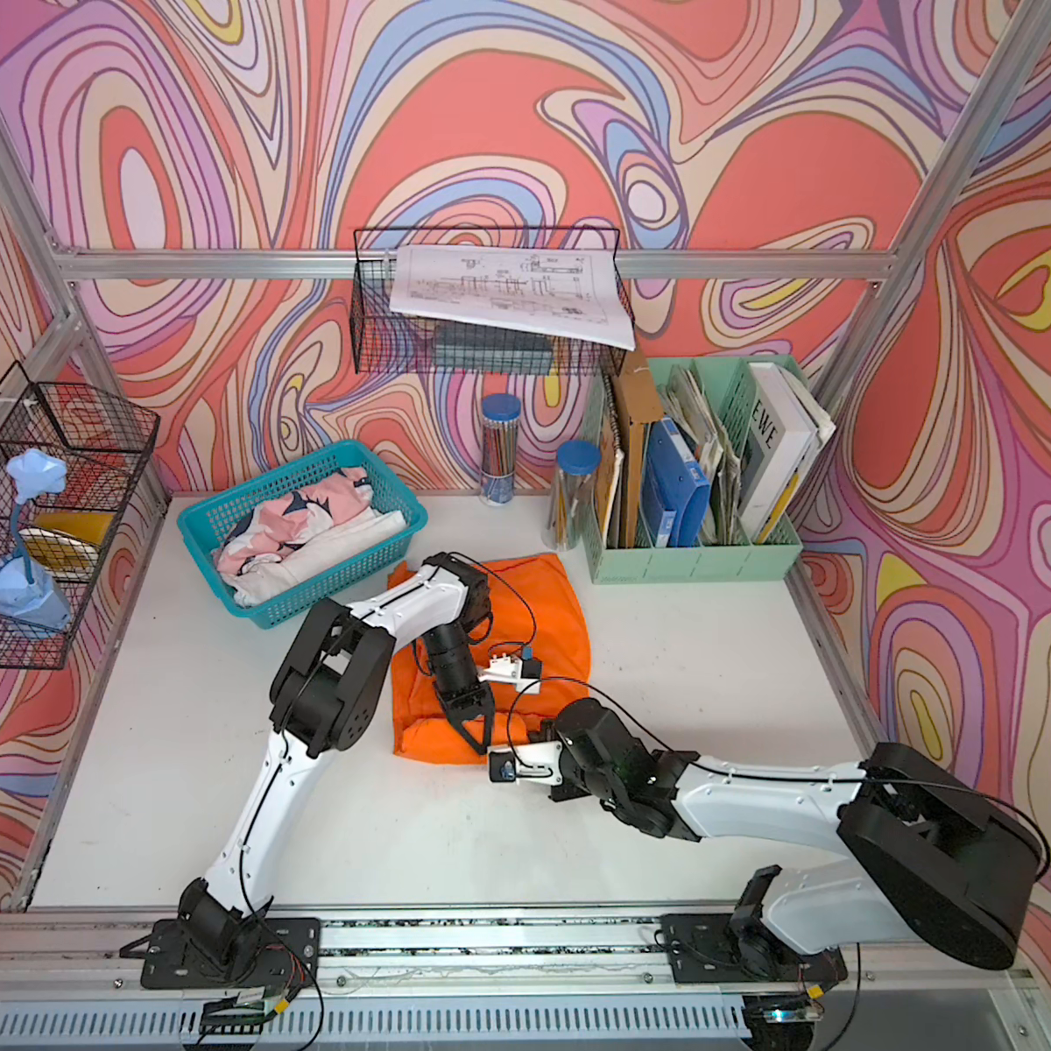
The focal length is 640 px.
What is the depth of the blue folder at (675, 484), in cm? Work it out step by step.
Endpoints: (675, 419), (675, 548)
Real size: about 20.3 cm
Size in pixels = 548 - 419 = 129 px
Depth = focal length * real size / size in pixels = 640 * 20.3 / 129 = 100.7 cm
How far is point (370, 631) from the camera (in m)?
0.635
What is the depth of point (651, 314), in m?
0.990
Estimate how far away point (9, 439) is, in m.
0.784
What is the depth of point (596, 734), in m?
0.675
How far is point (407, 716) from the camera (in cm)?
93.8
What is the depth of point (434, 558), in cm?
80.9
